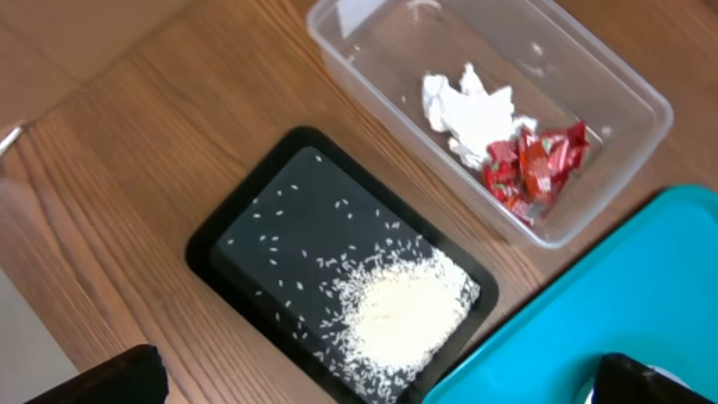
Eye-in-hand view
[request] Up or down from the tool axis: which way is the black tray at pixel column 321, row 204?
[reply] down
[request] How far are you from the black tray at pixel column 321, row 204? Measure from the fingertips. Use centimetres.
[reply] 39.9 cm
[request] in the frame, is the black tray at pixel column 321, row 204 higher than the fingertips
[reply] yes
